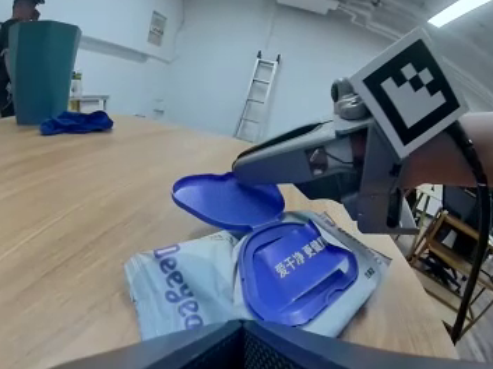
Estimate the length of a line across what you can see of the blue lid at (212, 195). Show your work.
Real size ≈ 9.6 cm
Opposite edges: (173, 184), (279, 215)
Size in the image = √((279 − 173)² + (215 − 184)²) = 110 px
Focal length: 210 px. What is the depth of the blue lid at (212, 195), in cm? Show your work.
Depth = focal length × real size / size in the image = 210 × 9.6 / 110 = 18.3 cm
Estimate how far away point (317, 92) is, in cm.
329.6
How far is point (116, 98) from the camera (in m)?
2.805
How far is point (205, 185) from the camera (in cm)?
18.9
